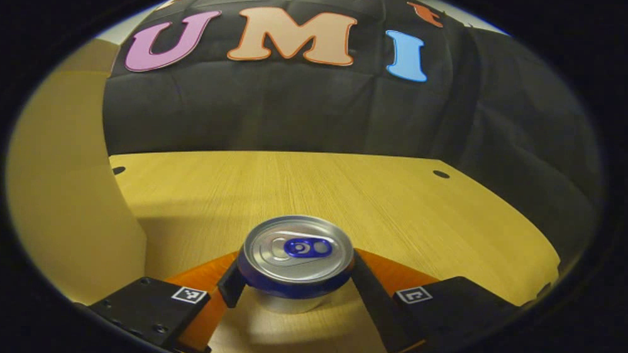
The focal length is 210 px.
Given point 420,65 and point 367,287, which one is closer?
point 367,287

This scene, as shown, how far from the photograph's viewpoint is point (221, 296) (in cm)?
8.3

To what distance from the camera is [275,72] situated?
0.462m

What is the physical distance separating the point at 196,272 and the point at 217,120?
0.526 metres

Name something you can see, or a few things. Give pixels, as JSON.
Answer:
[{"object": "pop can", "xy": [296, 257]}]

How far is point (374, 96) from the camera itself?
570mm

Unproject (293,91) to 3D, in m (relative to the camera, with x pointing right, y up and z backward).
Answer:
(-0.053, 0.273, -0.509)

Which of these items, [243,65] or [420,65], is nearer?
[243,65]

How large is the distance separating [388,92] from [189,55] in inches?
24.28

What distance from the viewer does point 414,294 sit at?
6.9 centimetres

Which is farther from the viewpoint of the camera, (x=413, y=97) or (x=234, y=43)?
(x=413, y=97)

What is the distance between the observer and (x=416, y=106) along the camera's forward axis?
623mm

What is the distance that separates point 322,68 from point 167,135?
20.33 inches

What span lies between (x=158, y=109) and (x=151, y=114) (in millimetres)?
33

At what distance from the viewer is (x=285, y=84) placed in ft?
1.610

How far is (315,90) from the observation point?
52.1 cm

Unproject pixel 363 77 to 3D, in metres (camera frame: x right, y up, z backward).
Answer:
(0.152, 0.340, -0.519)

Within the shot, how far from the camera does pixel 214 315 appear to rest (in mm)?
66
